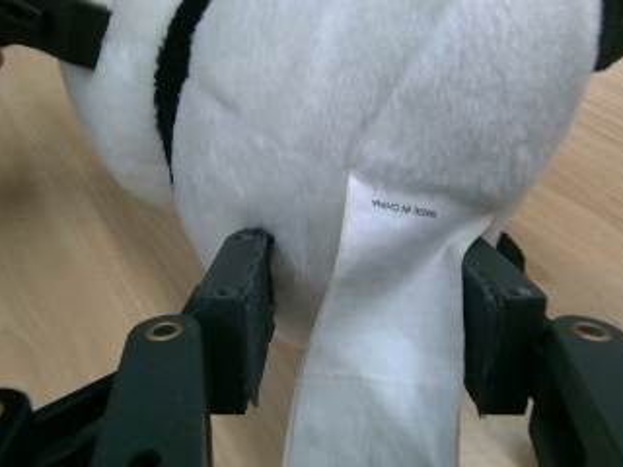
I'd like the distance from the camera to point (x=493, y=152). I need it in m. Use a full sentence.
The camera sees point (x=493, y=152) at a depth of 0.097 m.
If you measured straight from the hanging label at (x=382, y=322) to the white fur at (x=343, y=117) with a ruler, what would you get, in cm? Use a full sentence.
The 3D distance between the hanging label at (x=382, y=322) and the white fur at (x=343, y=117) comes to 5.1 cm.
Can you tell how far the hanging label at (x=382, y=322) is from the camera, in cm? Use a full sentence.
The z-distance from the camera to the hanging label at (x=382, y=322) is 7.9 cm.
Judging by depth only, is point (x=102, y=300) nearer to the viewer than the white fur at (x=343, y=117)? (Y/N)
N
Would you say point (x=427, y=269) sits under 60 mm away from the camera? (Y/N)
N
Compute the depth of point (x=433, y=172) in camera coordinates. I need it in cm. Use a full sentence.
The depth of point (x=433, y=172) is 9.1 cm.
